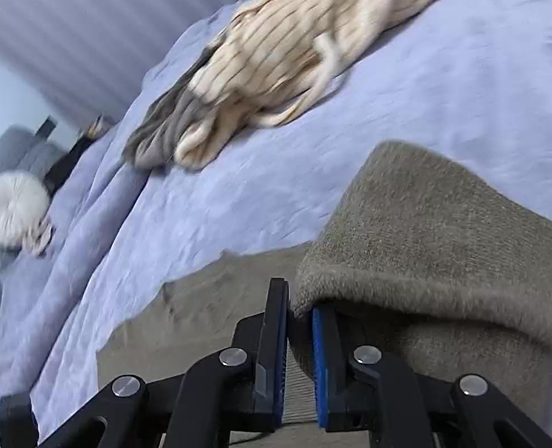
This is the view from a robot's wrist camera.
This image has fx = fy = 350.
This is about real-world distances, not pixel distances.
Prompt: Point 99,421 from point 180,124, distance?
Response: 50.4cm.

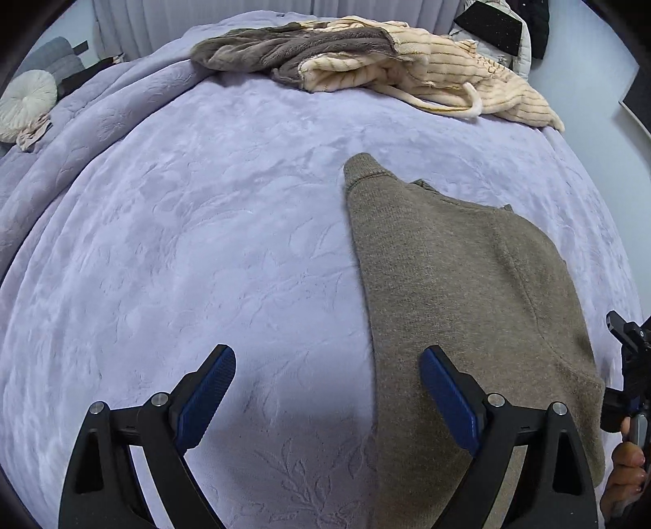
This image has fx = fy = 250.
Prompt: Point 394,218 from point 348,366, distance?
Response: 10.7cm.

